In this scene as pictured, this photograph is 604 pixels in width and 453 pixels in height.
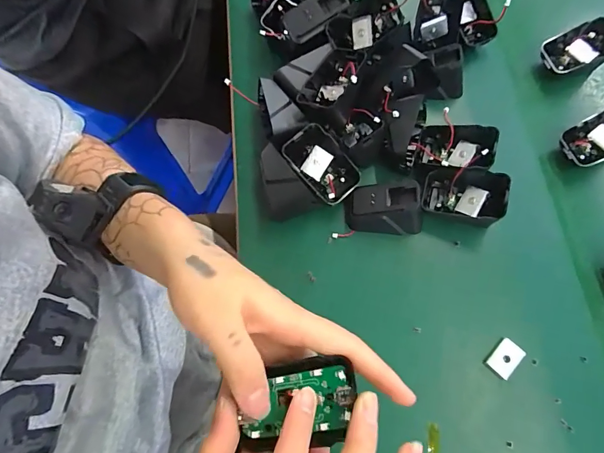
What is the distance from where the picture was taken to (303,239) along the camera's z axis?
34.7 cm

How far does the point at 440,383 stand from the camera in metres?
0.293

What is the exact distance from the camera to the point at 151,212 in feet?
0.876

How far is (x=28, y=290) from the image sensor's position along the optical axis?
0.220 metres

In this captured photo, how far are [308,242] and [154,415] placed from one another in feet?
0.648

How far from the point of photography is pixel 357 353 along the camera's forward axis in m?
0.206

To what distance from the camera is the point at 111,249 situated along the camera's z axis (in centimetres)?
29.2

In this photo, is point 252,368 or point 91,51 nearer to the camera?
point 252,368

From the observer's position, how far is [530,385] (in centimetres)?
28.3

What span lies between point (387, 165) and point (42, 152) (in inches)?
11.32

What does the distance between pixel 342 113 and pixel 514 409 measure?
0.292 m

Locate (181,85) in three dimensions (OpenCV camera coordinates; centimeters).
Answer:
(-18.8, -22.3, 62.5)

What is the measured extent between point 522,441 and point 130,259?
0.326 meters

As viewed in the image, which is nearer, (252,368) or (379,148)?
(252,368)

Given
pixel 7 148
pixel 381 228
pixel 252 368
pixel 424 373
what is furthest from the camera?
pixel 381 228

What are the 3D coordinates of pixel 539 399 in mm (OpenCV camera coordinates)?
(190, 138, 279)

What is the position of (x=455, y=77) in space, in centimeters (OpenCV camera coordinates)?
(15.3, -14.7, 36.7)

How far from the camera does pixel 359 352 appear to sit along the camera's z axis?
0.678ft

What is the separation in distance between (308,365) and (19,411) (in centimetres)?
15.7

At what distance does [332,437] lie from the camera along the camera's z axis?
0.638 ft

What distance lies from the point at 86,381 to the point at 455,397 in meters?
0.287

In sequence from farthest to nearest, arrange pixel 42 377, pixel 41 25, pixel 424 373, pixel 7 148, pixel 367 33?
pixel 41 25
pixel 367 33
pixel 424 373
pixel 7 148
pixel 42 377

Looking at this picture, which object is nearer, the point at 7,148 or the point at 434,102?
the point at 7,148
